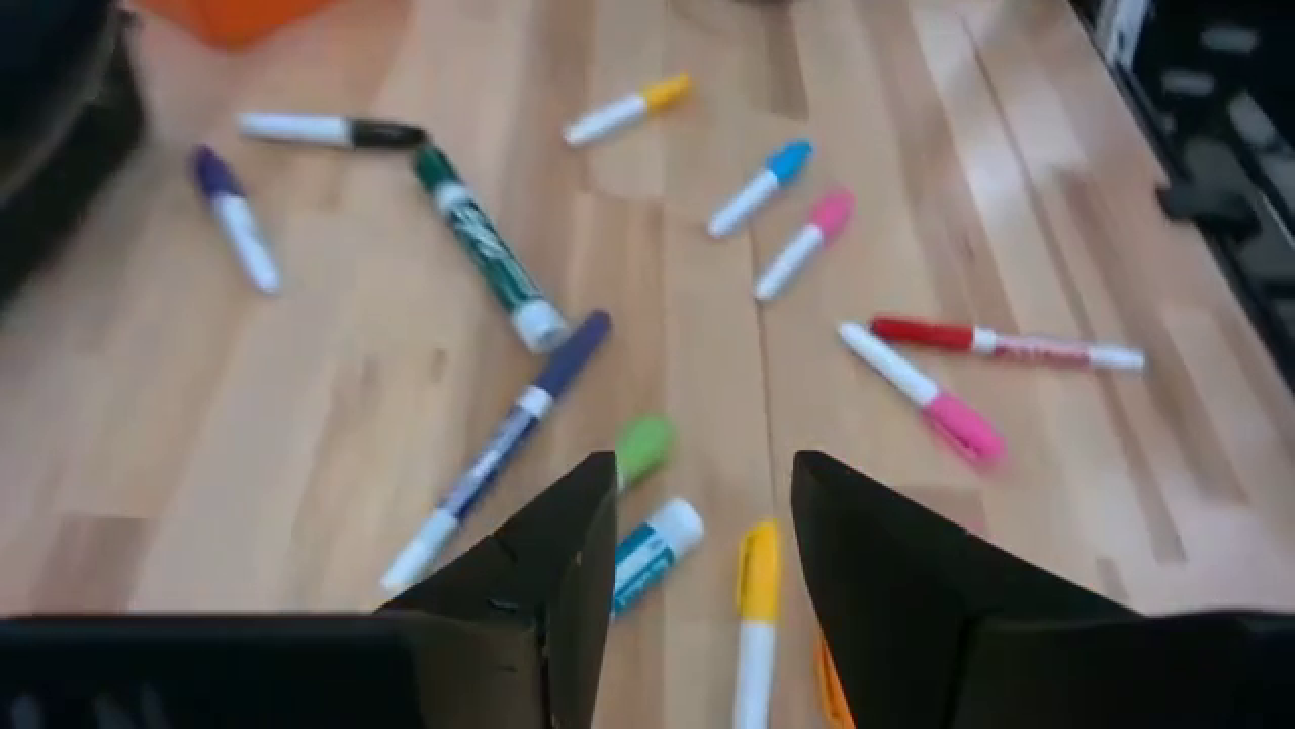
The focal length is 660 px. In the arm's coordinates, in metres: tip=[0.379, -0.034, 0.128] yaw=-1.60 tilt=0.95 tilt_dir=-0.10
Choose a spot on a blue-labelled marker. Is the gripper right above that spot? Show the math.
Blue-labelled marker: at (656, 555)
Where the gripper would land: (649, 653)
Gap right in the image ≈ 0.001 m
Gap up in the image ≈ 0.028 m
Image right, in the arm's axes = (cos(yaw), sin(yaw)) = (cos(-1.60), sin(-1.60)) = (-0.029, -1.000)
Image up, in the arm's axes = (-sin(yaw), cos(yaw)) = (1.000, -0.029)
Move = gap right * image right + gap up * image up = 0.001 * (-0.029, -1.000) + 0.028 * (1.000, -0.029) = (0.028, -0.002) m
Target = tip + move = (0.379, -0.034) + (0.028, -0.002) = (0.407, -0.036) m
Length of the move = sqrt(0.028^2 + (-0.002)^2) = 0.028 m
Lined up (within 0.02 m)? 0.028 >= 0.02, so no
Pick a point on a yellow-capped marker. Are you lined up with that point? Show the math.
Yellow-capped marker: at (755, 606)
Where the gripper would land: (649, 653)
Gap right in the image ≈ 0.036 m
Gap up in the image ≈ 0.014 m
Image right, in the arm's axes = (cos(yaw), sin(yaw)) = (cos(-1.60), sin(-1.60)) = (-0.029, -1.000)
Image up, in the arm's axes = (-sin(yaw), cos(yaw)) = (1.000, -0.029)
Move = gap right * image right + gap up * image up = 0.036 * (-0.029, -1.000) + 0.014 * (1.000, -0.029) = (0.013, -0.036) m
Target = tip + move = (0.379, -0.034) + (0.013, -0.036) = (0.392, -0.070) m
Length of the move = sqrt(0.013^2 + (-0.036)^2) = 0.038 m
Lined up (within 0.02 m)? 0.038 >= 0.02, so no
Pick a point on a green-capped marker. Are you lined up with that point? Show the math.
Green-capped marker: at (646, 446)
Where the gripper would land: (649, 653)
Gap right in the image ≈ -0.003 m
Gap up in the image ≈ 0.070 m
Image right, in the arm's axes = (cos(yaw), sin(yaw)) = (cos(-1.60), sin(-1.60)) = (-0.029, -1.000)
Image up, in the arm's axes = (-sin(yaw), cos(yaw)) = (1.000, -0.029)
Move = gap right * image right + gap up * image up = -0.003 * (-0.029, -1.000) + 0.070 * (1.000, -0.029) = (0.070, 0.001) m
Target = tip + move = (0.379, -0.034) + (0.070, 0.001) = (0.449, -0.033) m
Length of the move = sqrt(0.070^2 + 0.001^2) = 0.070 m
Lined up (within 0.02 m)? 0.070 >= 0.02, so no
